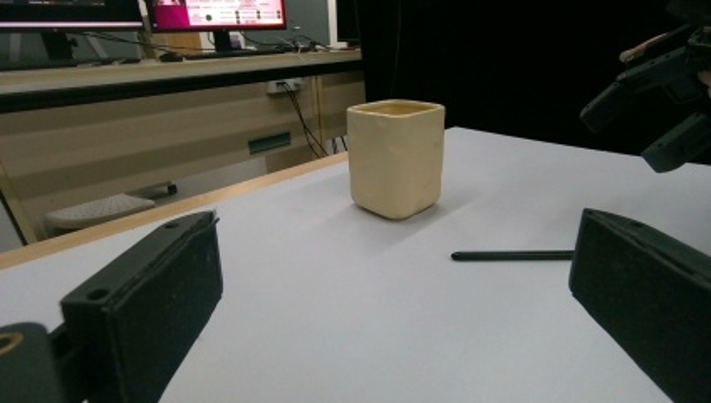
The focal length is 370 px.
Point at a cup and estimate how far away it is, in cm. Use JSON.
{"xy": [396, 155], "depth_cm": 34.2}
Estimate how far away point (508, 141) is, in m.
0.63
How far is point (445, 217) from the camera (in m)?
0.38
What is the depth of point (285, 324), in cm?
24.8
